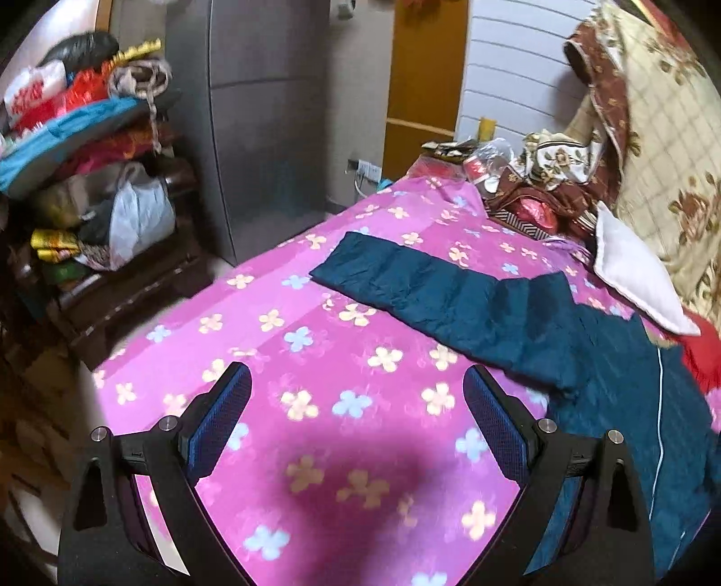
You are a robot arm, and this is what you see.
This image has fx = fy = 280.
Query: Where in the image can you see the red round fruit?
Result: I can't find the red round fruit in this picture.
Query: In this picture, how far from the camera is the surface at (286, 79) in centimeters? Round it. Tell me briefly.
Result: 79 centimetres or so.
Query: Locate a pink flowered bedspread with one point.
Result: (316, 361)
